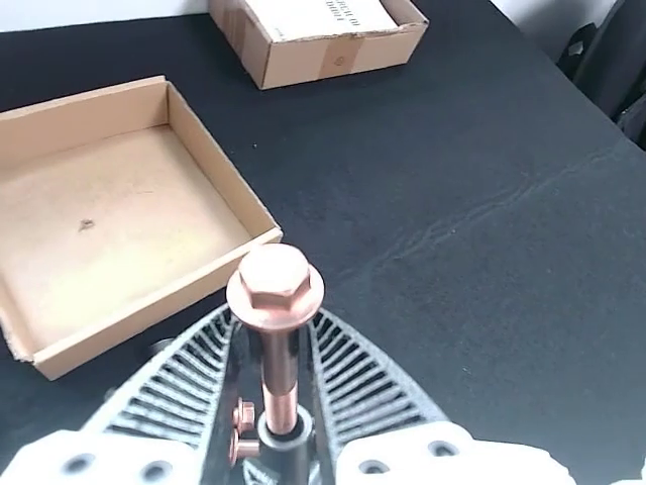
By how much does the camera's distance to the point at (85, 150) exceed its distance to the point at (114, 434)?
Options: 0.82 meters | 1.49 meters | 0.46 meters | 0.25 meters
0.25 meters
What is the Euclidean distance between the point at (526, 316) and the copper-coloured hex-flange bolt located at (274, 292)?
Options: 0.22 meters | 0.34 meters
0.34 meters
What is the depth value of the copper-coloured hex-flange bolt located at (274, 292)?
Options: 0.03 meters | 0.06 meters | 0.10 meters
0.10 meters
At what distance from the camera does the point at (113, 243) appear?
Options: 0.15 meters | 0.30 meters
0.30 meters
